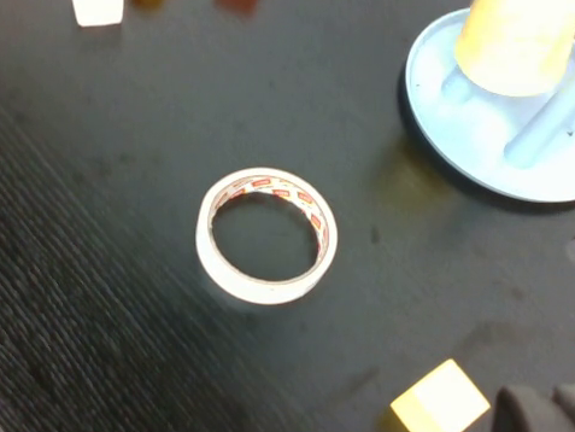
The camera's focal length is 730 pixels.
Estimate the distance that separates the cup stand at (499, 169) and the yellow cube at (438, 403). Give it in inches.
~8.8 in

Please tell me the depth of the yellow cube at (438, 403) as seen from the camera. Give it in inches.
~16.8 in

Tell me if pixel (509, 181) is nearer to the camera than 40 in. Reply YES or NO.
YES

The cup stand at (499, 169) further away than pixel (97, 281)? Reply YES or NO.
YES

